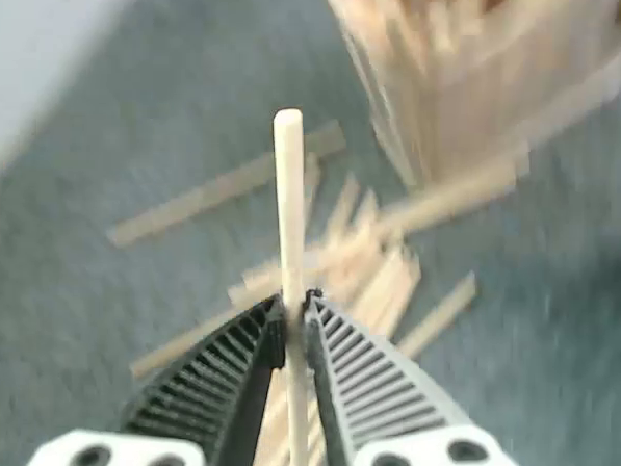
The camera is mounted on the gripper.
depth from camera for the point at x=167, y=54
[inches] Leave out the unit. 13.2
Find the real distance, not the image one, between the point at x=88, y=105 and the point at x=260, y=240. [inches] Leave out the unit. 6.5
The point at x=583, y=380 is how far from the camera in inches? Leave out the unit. 10.6
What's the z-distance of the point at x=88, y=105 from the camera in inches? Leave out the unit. 13.4
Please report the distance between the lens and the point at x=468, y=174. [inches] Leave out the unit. 11.4
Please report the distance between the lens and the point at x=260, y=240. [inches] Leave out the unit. 12.2
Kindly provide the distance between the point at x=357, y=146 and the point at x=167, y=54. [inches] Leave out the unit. 6.0
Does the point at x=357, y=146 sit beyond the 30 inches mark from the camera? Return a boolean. False
